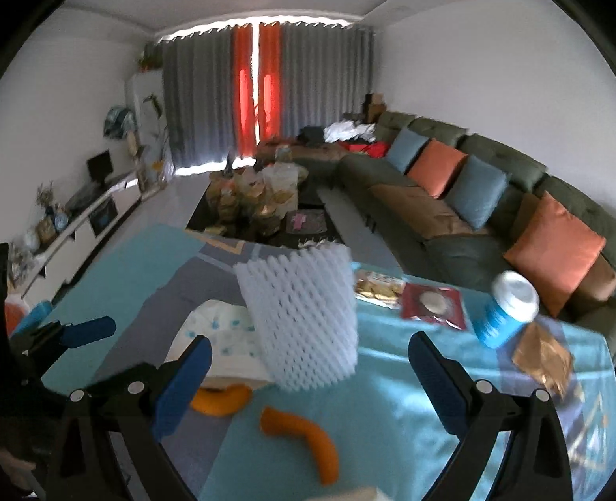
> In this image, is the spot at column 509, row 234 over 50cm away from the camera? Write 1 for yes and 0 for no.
1
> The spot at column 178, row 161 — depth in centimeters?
From the viewpoint of this photo, the spot at column 178, row 161 is 328.4cm away.
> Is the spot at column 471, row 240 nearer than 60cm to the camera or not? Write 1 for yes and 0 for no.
0
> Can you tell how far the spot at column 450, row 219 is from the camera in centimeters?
The spot at column 450, row 219 is at a depth of 119.4cm.
